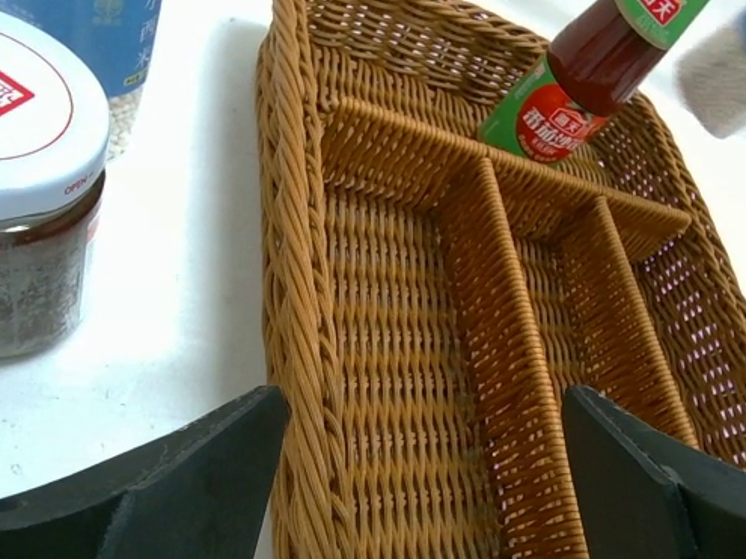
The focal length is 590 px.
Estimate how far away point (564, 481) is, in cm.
22.7
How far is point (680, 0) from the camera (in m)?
0.27
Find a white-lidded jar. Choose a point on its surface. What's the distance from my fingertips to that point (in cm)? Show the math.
Where the fingertips would meet: at (420, 399), depth ≈ 14.9 cm
White-lidded jar: at (36, 100), depth ≈ 14.6 cm
Ahead = object depth - fingertip depth = 14.6 - 14.9 = -0.3 cm
Right of the fingertips ≈ -9.6 cm
Down from the fingertips ≈ -7.5 cm
Distance = √(ahead² + right² + down²) = √((-0.3)² + (-9.6)² + (-7.5)²) = 12.2 cm
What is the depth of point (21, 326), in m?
0.18
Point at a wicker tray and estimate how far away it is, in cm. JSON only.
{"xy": [452, 279], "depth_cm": 31.0}
